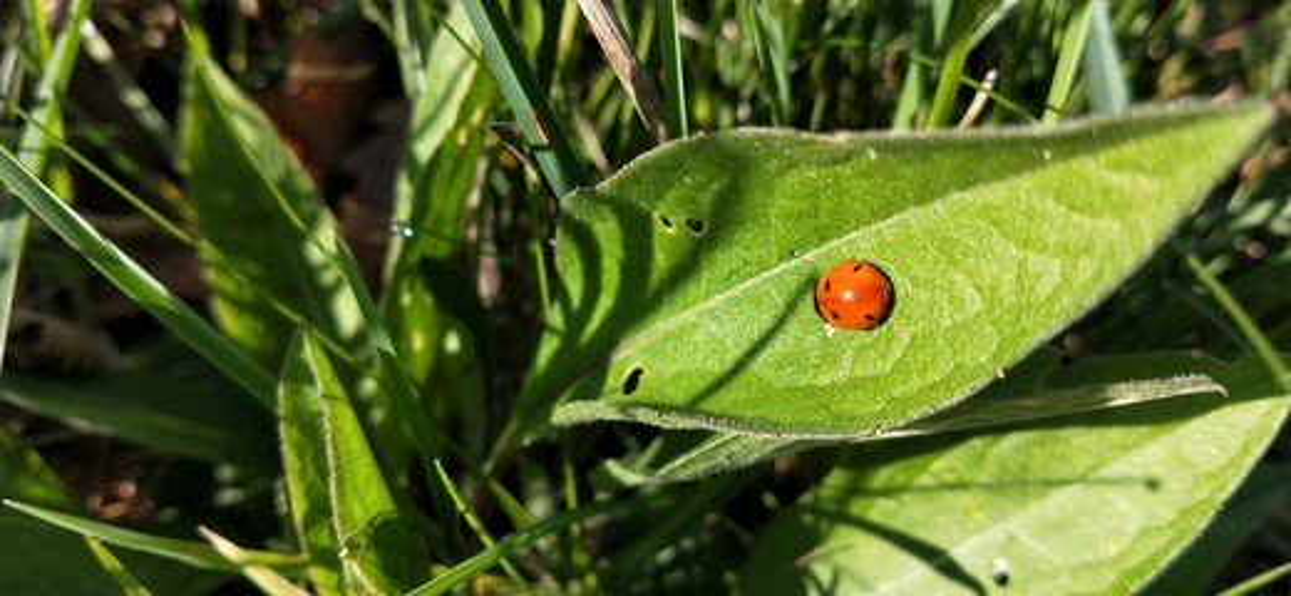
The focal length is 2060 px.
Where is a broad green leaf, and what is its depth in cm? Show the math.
Position in the image: (880, 199)
Endpoints: (544, 341), (1259, 132)
Apparent size = √((1259 - 544)² + (341 - 132)²) = 745 px
Real size ≈ 6.9 cm
Depth = focal length · real size / apparent size = 2060 · 6.9 / 745 = 19.1 cm
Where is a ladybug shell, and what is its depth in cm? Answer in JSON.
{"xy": [855, 296], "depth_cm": 18.7}
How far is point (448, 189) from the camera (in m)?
0.23
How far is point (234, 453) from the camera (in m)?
0.24
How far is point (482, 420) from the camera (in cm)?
23.7
